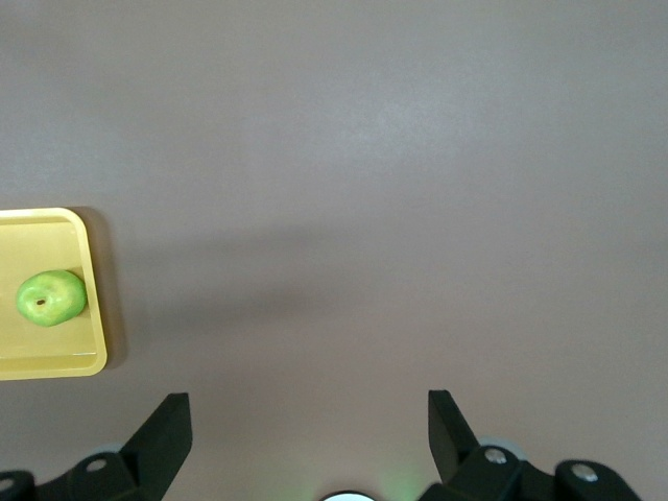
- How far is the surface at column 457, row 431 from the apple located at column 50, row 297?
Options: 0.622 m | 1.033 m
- 0.622 m
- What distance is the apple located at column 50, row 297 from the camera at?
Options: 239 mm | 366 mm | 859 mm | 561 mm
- 561 mm
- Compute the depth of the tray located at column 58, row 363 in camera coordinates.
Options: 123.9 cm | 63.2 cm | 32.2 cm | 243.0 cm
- 63.2 cm
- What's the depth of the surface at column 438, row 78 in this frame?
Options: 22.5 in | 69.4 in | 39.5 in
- 22.5 in
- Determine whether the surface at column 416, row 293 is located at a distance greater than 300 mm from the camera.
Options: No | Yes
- Yes
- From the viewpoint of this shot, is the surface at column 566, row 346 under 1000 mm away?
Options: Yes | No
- Yes
